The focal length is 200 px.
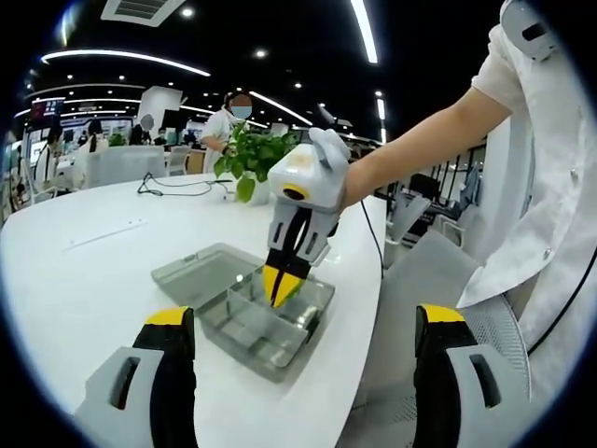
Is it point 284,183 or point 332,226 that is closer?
point 284,183

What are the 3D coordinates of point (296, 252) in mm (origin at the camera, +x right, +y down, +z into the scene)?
(-8, 34, 222)

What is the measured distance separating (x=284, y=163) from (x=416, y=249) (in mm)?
329

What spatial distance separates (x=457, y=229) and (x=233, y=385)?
263.6 centimetres

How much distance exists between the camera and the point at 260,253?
41.8 centimetres

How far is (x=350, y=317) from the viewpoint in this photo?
0.279m

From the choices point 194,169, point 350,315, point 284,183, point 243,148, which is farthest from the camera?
point 194,169

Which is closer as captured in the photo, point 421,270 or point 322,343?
point 322,343

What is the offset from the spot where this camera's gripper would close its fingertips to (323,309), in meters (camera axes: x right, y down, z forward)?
(0.022, 0.051, 0.115)

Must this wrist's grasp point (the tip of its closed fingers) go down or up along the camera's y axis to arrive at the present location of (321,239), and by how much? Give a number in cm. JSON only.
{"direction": "up", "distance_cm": 4.0}

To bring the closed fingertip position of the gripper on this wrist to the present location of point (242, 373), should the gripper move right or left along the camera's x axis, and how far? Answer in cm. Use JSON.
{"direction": "left", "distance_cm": 6.8}

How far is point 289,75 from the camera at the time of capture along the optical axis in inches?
138.05

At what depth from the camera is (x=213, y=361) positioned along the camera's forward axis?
0.161 m

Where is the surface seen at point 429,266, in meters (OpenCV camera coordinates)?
(0.221, 0.077, 0.286)

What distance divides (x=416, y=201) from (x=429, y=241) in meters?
1.250

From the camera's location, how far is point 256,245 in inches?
17.69

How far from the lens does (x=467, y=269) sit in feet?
0.663

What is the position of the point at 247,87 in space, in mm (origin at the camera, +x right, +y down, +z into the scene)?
(-1447, -3544, 4116)

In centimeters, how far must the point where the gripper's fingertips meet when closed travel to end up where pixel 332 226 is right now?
12.0

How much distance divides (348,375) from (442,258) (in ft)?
0.786

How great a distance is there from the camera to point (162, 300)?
217mm

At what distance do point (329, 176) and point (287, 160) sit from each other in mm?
44

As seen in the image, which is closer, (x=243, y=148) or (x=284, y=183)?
(x=284, y=183)

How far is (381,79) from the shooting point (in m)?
2.940

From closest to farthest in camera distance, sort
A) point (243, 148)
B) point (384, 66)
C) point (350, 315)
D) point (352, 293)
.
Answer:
point (350, 315), point (352, 293), point (243, 148), point (384, 66)

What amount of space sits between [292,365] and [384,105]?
16.962 feet

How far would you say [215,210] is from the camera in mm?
604
